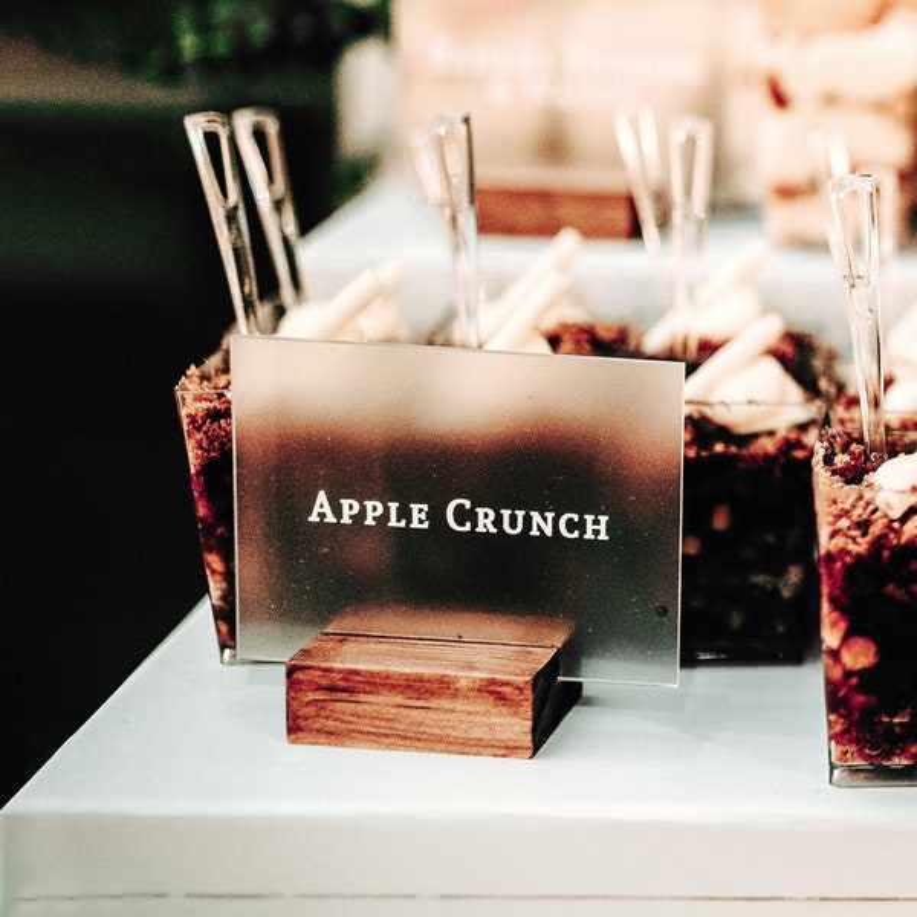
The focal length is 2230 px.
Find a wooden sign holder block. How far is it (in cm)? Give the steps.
Position in the image: (430, 693)
Edge pixels: (286, 693), (580, 693)
Span in the image = 580 − 286 = 294 px
True span ≈ 5.6 cm
Depth = focal length × true span / span in the image = 2230 × 5.6 / 294 = 42.5 cm
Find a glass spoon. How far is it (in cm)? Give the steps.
Position in the image: (862, 294)
Edge pixels: (850, 174), (878, 459)
Span in the image = √((878 − 850)² + (459 − 174)²) = 286 px
True span ≈ 5.2 cm
Depth = focal length × true span / span in the image = 2230 × 5.2 / 286 = 40.5 cm
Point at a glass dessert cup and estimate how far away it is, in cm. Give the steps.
Position in the image: (211, 499)
Edge pixels: (187, 376), (230, 661)
Span in the image = √((230 − 187)² + (661 − 376)²) = 288 px
True span ≈ 5.8 cm
Depth = focal length × true span / span in the image = 2230 × 5.8 / 288 = 44.9 cm
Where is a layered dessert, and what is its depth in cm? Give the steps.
Position in the image: (738, 477)
Edge pixels: (711, 303), (766, 661)
Span in the image = √((766 − 711)² + (661 − 303)²) = 362 px
True span ≈ 7.4 cm
Depth = focal length × true span / span in the image = 2230 × 7.4 / 362 = 45.6 cm
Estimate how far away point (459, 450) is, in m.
0.425
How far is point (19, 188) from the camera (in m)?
0.567
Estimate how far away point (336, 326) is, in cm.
46.5
